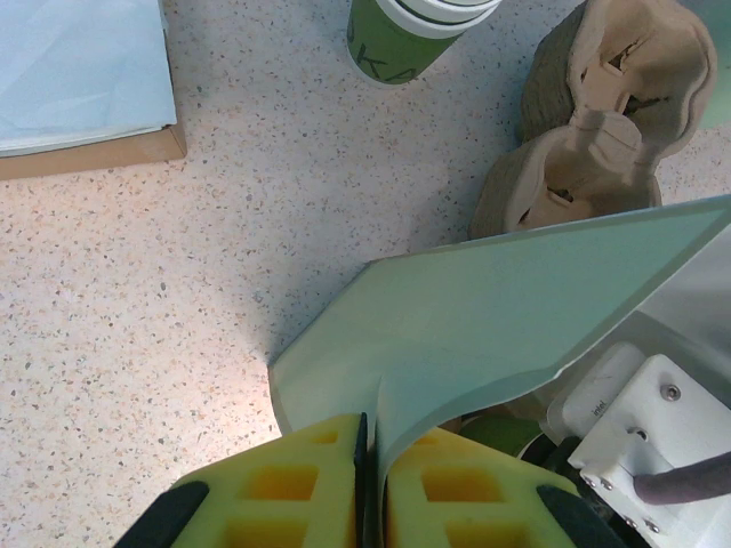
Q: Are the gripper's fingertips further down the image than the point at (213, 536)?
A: no
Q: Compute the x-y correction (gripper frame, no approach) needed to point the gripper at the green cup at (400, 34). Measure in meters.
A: right: 0.015 meters, up: 0.080 meters
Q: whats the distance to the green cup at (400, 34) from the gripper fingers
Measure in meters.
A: around 0.242 meters
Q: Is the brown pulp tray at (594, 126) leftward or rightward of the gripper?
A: right
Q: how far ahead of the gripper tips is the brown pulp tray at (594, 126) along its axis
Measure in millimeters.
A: around 226 millimeters
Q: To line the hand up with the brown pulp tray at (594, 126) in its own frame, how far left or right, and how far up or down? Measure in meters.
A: right: 0.140 meters, up: 0.029 meters
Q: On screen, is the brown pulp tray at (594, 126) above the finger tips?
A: yes
